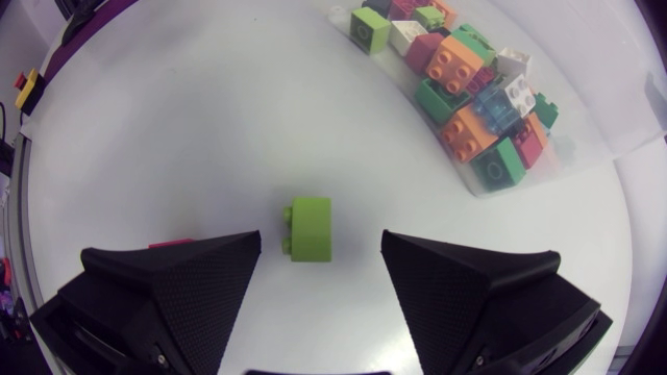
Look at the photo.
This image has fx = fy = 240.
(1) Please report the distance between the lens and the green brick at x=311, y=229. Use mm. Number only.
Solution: 110
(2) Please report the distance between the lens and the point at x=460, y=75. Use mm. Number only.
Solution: 130
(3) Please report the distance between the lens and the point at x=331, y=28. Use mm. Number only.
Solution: 205
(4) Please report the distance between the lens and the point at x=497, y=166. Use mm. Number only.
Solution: 129
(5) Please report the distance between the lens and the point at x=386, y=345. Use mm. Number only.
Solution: 117
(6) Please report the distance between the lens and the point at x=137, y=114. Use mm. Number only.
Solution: 165
